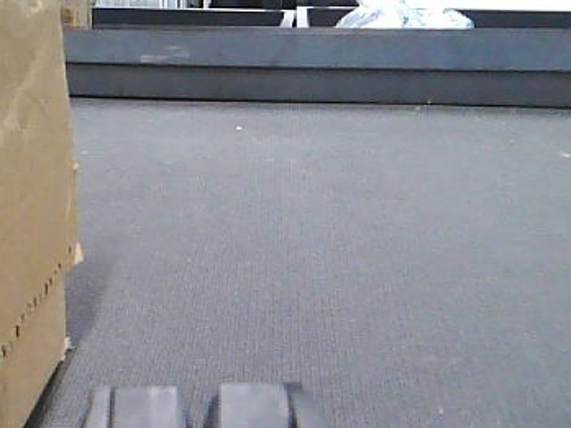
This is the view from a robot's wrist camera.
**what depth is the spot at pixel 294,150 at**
81.2 centimetres

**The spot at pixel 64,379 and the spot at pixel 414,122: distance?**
69.1 centimetres

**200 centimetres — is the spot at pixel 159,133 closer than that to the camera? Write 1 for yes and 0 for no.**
1

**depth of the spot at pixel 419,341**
45.0 centimetres

